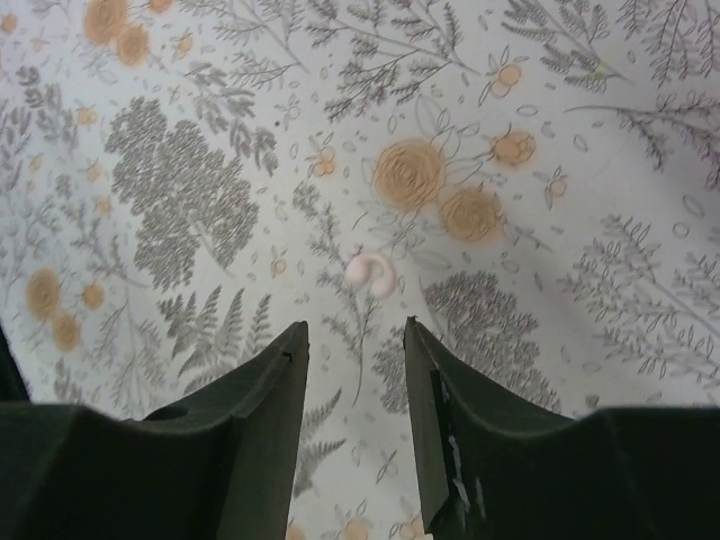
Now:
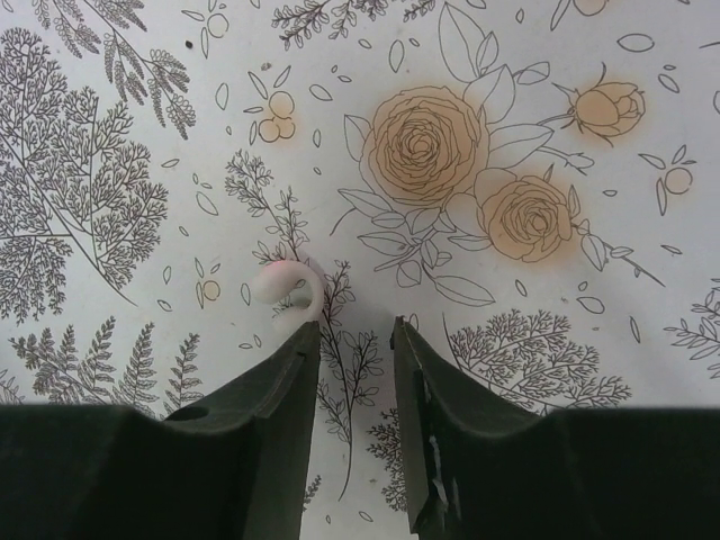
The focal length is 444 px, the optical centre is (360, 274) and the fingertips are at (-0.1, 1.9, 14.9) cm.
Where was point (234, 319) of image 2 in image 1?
[293, 284]
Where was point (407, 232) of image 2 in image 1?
[398, 225]
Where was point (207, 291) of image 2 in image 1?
[277, 267]
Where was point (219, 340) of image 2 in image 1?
[283, 297]
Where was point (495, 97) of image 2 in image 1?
[448, 144]
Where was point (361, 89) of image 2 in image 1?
[372, 143]
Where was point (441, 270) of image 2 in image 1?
[418, 248]
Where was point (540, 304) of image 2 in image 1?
[478, 267]
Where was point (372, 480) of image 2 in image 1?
[375, 390]
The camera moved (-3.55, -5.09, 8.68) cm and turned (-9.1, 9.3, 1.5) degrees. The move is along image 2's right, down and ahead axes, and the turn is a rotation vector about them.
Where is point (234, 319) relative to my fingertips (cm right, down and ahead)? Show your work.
In image 1: (293, 284)
Lens distortion: small
Corrected for the turn = (293, 284) rotated by (9.1, -9.3, -1.5) degrees = (215, 215)
Shift in y = 215 - 319 = -104 px
Pixels from centre = 215 - 274 = -59 px
Depth = (focal length * move down - pixels from centre * move ahead) / shift = (444 * (-5.09) - (-59) * 8.68) / (-104) = (-2259.96 - (-512.12)) / (-104) = -1747.84 / (-104) = 16.8 cm
Right of the camera = (x - centre x) * depth / focal length = (234 - 360) * 16.8 / 444 = -4.8 cm
Down from the camera = (y - centre y) * depth / focal length = (319 - 274) * 16.8 / 444 = 1.7 cm
From the fingertips = (right, down, depth) - fingertips = (-4.8, 1.7, 16.8) - (-0.1, 1.9, 14.9) = (-4.7, -0.2, 1.9) cm
Between the fingers? maybe
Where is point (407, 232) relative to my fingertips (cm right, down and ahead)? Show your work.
In image 1: (398, 225)
Lens distortion: small
Corrected for the turn = (398, 225) rotated by (9.1, -9.3, -1.5) degrees = (323, 152)
Shift in x = 323 - 407 = -84 px
Pixels from centre = 323 - 360 = -37 px
Depth = (focal length * move right - pixels from centre * move ahead) / shift = (444 * (-3.55) - (-37) * 8.68) / (-84) = (-1576.2 - (-321.16)) / (-84) = -1255.04 / (-84) = 14.9 cm
Right of the camera = (x - centre x) * depth / focal length = (407 - 360) * 14.9 / 444 = 1.6 cm
Down from the camera = (y - centre y) * depth / focal length = (232 - 274) * 14.9 / 444 = -1.4 cm
From the fingertips = (right, down, depth) - fingertips = (1.6, -1.4, 14.9) - (-0.1, 1.9, 14.9) = (1.7, -3.3, 0.0) cm
Between the fingers? no
